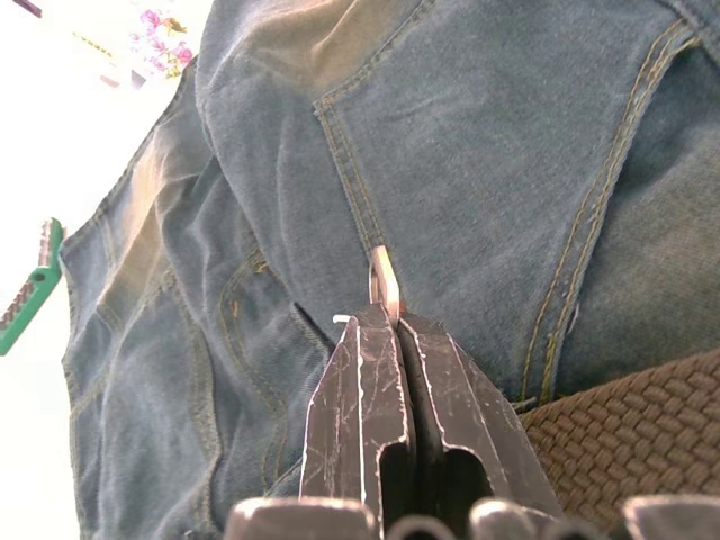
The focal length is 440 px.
Operator: Along the viewing direction, how far away is the point at 480,392, in metres?
Robot: 0.068
Operator: depth check: the point at 313,119 beyond the point at 156,252?
Robot: no
Operator: how far is the point at 195,263 from the point at 215,322 in real life
Measure in metres.
Robot: 0.052
Operator: the depth at the point at 195,263, in metres?
Robot: 0.275
Operator: the point at 689,344 or the point at 215,322 nearer to camera
Robot: point at 689,344
Operator: Is the separation between the point at 54,496 and the camera under 0.46 m?
Robot: yes
